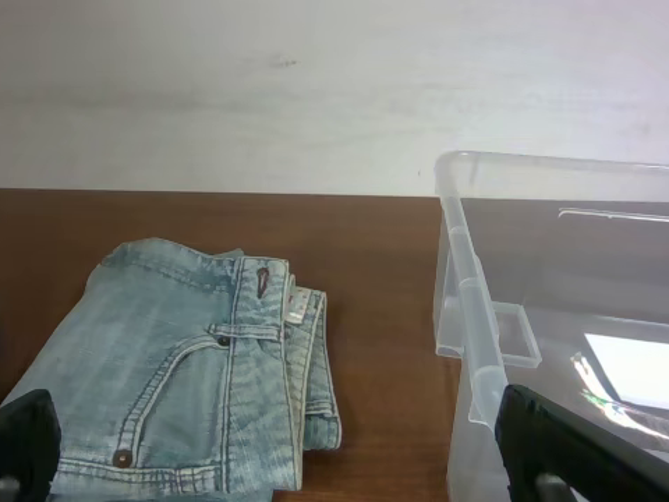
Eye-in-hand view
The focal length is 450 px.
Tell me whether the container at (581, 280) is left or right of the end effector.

Right.

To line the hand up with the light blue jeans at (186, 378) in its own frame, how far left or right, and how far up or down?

Left: 6.1 cm and down: 12.8 cm.

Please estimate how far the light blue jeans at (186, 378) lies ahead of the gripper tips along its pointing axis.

15.4 cm.

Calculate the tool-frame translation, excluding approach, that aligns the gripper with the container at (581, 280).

Right: 25.7 cm and down: 11.8 cm.

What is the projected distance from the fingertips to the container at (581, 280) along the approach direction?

26.4 cm.

